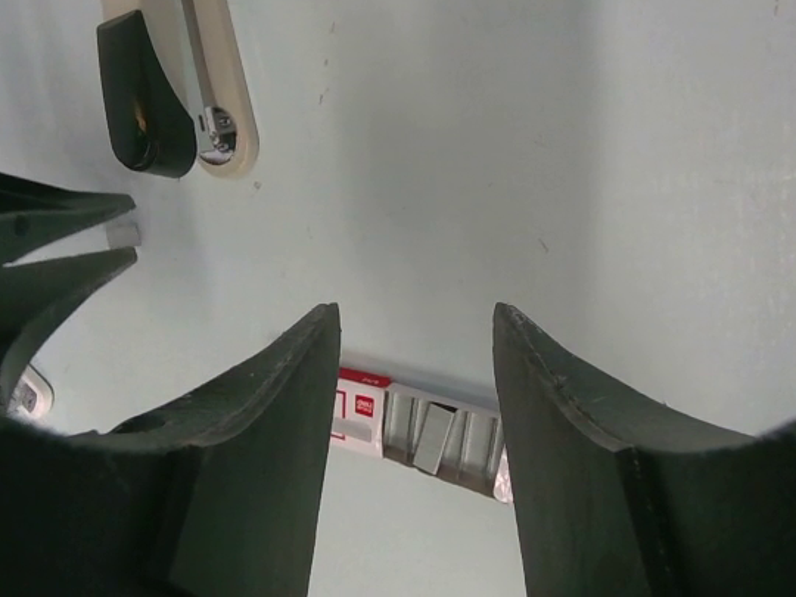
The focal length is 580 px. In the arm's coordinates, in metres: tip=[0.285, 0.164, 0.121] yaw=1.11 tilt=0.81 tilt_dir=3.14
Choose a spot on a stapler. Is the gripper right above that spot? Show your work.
Stapler: pixel (148, 84)
Going straight down, the gripper lands at: (522, 248)
Error right in the image ≈ -0.142 m
Error up in the image ≈ 0.069 m
Image right, in the arm's axes = (cos(yaw), sin(yaw)) = (cos(1.11), sin(1.11)) = (0.445, 0.896)
Image up, in the arm's axes = (-sin(yaw), cos(yaw)) = (-0.896, 0.445)
Move = error right * image right + error up * image up = -0.142 * (0.445, 0.896) + 0.069 * (-0.896, 0.445) = (-0.125, -0.097) m
Target = tip + move = (0.285, 0.164) + (-0.125, -0.097) = (0.160, 0.067) m
Length of the move = sqrt((-0.125)^2 + (-0.097)^2) = 0.158 m
Lined up (within 0.02 m)? 0.158 >= 0.02, so no
